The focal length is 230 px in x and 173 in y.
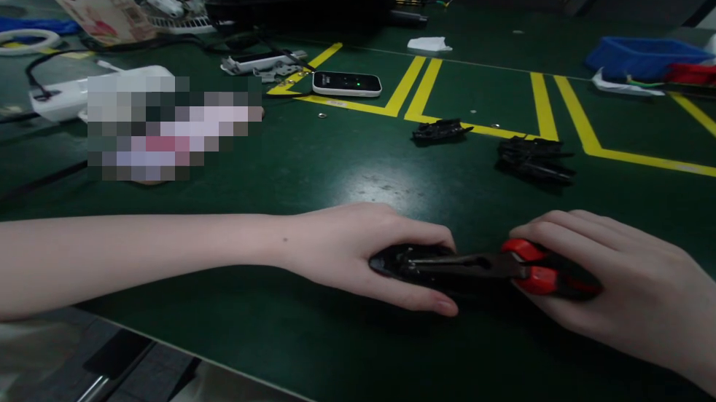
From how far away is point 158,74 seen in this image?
306 mm

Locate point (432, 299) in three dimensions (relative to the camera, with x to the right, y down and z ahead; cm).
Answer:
(4.0, 6.9, 13.6)

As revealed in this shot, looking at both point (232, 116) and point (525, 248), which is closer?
point (525, 248)

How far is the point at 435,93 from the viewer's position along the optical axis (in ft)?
1.125

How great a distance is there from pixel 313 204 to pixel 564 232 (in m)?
0.177

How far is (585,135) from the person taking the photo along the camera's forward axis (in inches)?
11.61

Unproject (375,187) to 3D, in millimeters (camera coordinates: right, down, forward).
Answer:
(17, -18, 228)

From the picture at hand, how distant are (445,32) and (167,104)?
0.633 metres

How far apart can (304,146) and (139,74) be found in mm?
295

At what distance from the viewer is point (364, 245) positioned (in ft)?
0.464

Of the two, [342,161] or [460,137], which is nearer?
[342,161]

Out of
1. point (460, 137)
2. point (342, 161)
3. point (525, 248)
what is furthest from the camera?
point (460, 137)

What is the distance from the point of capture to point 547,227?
0.146m

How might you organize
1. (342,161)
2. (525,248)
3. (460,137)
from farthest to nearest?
(460,137), (342,161), (525,248)

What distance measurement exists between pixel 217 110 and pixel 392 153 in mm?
221

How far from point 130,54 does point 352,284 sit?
0.619 meters

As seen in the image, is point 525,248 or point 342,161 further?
point 342,161

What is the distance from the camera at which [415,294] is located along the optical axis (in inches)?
5.36

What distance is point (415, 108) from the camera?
1.024 ft

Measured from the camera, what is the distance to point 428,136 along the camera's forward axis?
266 millimetres

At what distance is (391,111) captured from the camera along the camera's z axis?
0.305m

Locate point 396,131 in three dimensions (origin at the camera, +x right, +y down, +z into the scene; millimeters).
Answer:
(48, -115, 280)

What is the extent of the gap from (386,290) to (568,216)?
131mm
